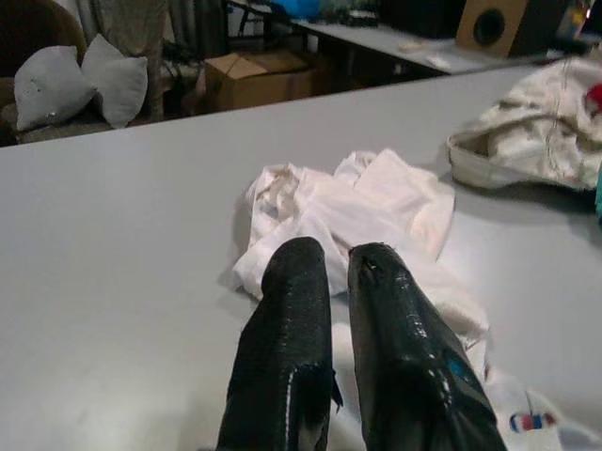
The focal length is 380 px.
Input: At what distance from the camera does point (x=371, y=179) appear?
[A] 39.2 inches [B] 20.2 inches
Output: [B]
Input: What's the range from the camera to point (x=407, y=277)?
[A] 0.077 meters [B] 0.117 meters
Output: [A]
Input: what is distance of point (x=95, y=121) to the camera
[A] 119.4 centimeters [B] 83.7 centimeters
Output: [A]
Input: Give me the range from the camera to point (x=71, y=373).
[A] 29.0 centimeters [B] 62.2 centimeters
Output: [A]
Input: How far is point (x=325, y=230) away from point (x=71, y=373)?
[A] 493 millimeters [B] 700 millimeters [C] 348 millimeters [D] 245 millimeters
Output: [D]
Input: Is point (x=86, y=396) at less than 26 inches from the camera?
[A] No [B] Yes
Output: [B]
